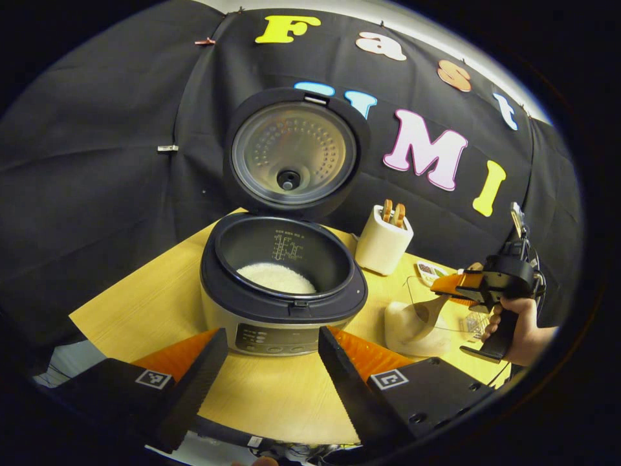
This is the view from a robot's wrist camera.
Could you check if the spot at x=412, y=261 is closer to the camera than 400 millimeters? (Y/N)
N

Find out if the spot at x=374, y=122 is farther than 1500 millimeters from the camera
(Y/N)
N

Is the spot at x=160, y=207 at a shallower depth than the spot at x=109, y=191? (Y/N)
N

Give the depth of the spot at x=427, y=198 relative to the camera. A rough figure will do. Use a full sentence.
The depth at the spot at x=427, y=198 is 774 millimeters.

Between the spot at x=109, y=191 and the spot at x=427, y=198, what's the distance? A rough figure will do. Use a full sentence.
As the crow flies, the spot at x=109, y=191 to the spot at x=427, y=198 is 1233 millimeters.

How far apart, point to point, are the spot at x=202, y=94 and the spot at x=160, y=207? A rough figure will do. Use a full sentence.
The spot at x=202, y=94 and the spot at x=160, y=207 are 633 millimeters apart.

In this photo, does the spot at x=213, y=167 lie less than 500 millimeters from the point the shot was taken from? (Y/N)
N

how about the spot at x=202, y=94, is it farther than 400 millimeters from the camera
(Y/N)
Y

